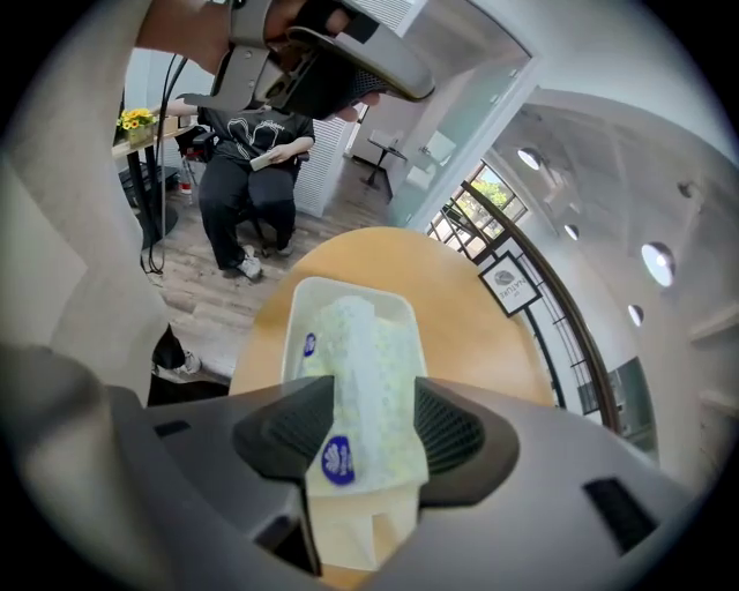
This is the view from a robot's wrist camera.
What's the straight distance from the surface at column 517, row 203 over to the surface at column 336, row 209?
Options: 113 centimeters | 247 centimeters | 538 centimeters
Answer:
538 centimeters
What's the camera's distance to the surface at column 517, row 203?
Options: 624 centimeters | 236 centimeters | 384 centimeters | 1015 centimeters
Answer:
384 centimeters
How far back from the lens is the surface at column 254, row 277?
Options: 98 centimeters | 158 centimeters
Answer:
98 centimeters
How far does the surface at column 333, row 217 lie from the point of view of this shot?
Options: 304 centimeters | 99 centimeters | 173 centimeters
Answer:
173 centimeters
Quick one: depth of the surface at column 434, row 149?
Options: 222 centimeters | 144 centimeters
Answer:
144 centimeters
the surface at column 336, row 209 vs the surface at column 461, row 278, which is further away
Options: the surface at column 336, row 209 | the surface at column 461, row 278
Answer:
the surface at column 336, row 209
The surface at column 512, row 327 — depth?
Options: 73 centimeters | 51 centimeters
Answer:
51 centimeters
